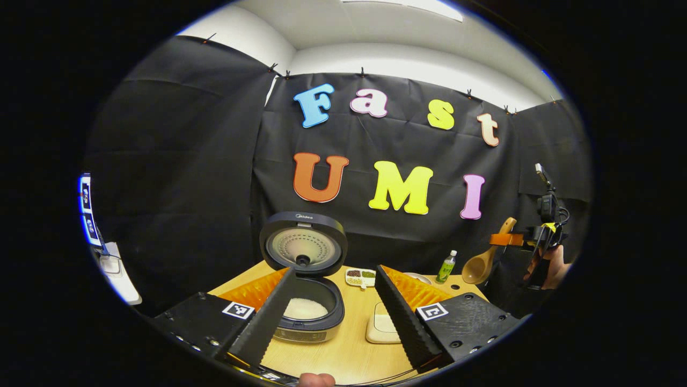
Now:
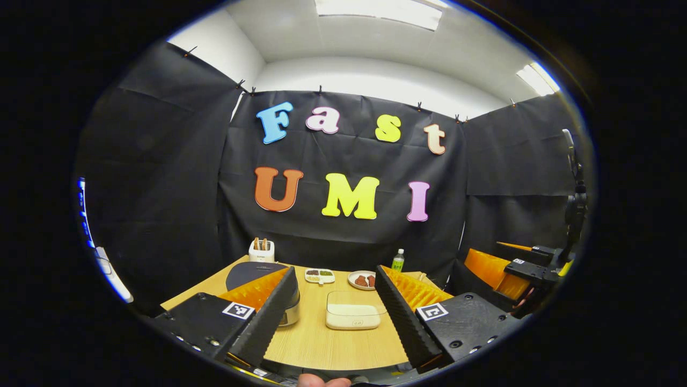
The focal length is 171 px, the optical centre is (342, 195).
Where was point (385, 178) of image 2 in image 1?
[438, 169]
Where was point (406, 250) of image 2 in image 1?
[458, 252]
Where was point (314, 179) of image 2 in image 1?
[361, 167]
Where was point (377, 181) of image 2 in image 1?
[430, 172]
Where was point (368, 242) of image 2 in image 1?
[418, 240]
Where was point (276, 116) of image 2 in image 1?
[315, 98]
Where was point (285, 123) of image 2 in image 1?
[327, 106]
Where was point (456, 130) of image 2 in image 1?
[507, 122]
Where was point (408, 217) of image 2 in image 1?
[461, 214]
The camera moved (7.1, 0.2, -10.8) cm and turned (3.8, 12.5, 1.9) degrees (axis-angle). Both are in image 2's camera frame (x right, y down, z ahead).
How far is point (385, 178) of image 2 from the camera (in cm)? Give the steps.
Match in image 1: (438, 169)
Lens distortion: too large to triangulate
Estimated depth ~ 104.7 cm
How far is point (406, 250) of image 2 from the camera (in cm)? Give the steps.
Match in image 1: (458, 252)
Lens distortion: too large to triangulate
Estimated depth ~ 97.8 cm
